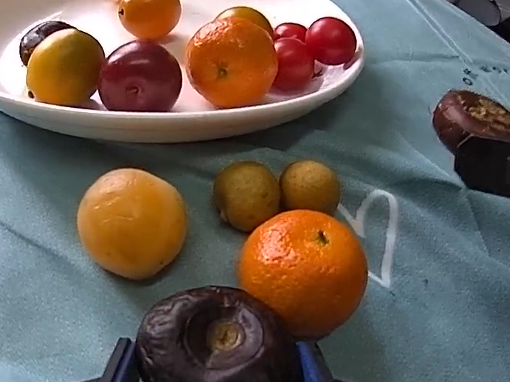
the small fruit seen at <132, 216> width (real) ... 4 cm
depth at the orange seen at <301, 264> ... 13 cm
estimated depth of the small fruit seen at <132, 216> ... 14 cm
